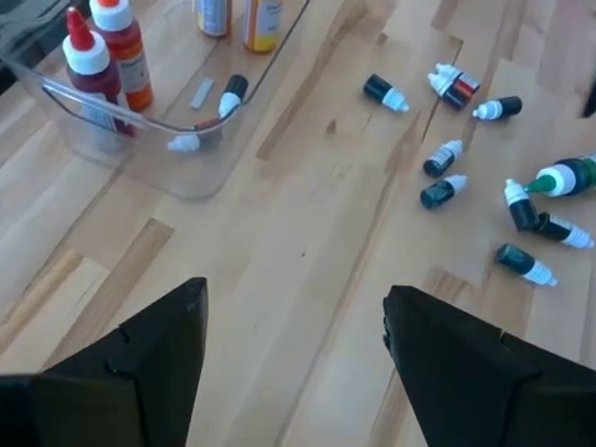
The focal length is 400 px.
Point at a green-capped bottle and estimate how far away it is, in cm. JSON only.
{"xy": [592, 171], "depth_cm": 35.5}
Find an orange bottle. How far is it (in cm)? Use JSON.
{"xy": [116, 22], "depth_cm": 28.2}
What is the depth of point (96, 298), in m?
0.294
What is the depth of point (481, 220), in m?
0.358
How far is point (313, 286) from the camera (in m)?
0.316
